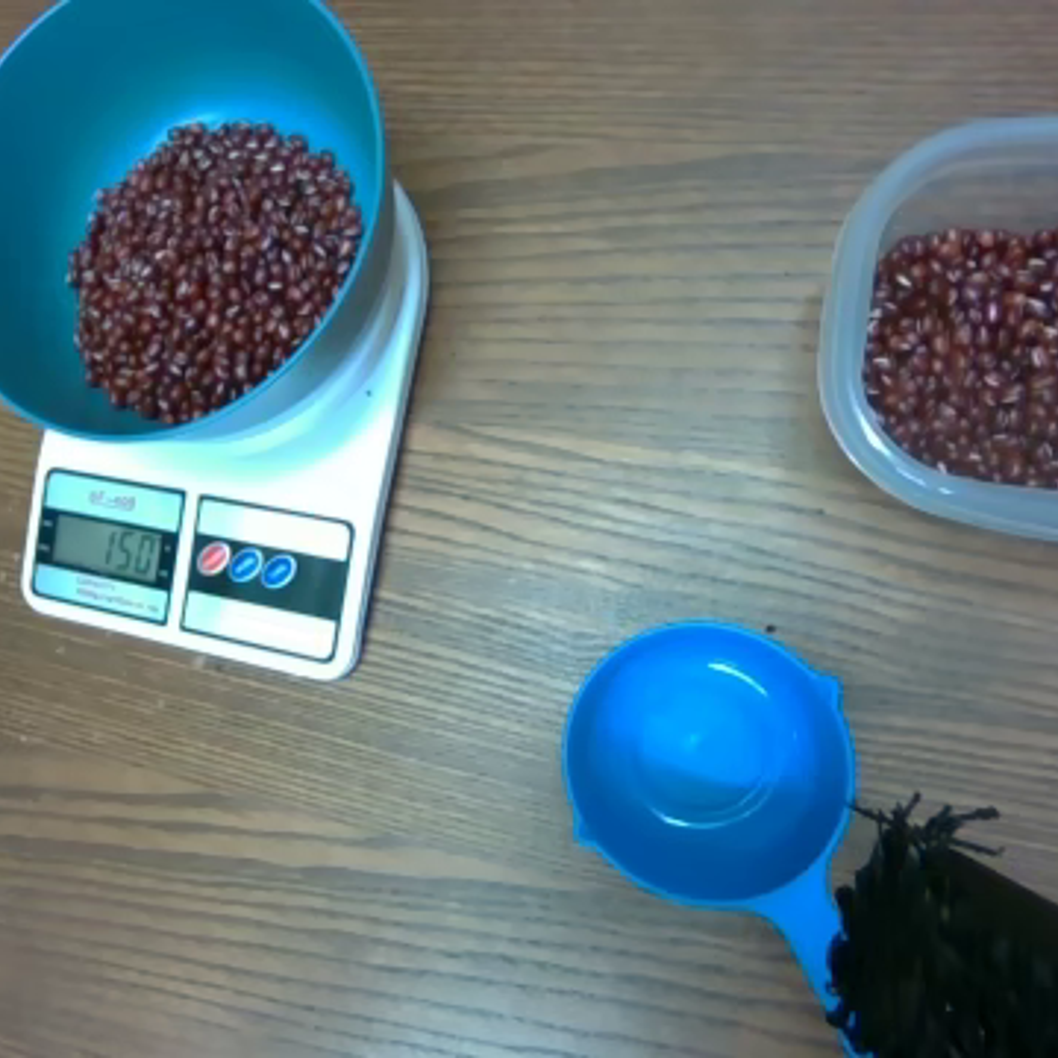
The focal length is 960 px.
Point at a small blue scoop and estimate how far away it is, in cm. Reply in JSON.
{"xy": [712, 783], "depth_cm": 31.7}
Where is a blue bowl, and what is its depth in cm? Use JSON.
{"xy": [119, 72], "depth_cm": 35.8}
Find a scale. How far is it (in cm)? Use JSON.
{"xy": [204, 542], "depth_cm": 38.5}
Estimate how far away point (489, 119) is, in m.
0.40
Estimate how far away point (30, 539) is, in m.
0.41
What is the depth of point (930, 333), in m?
0.31
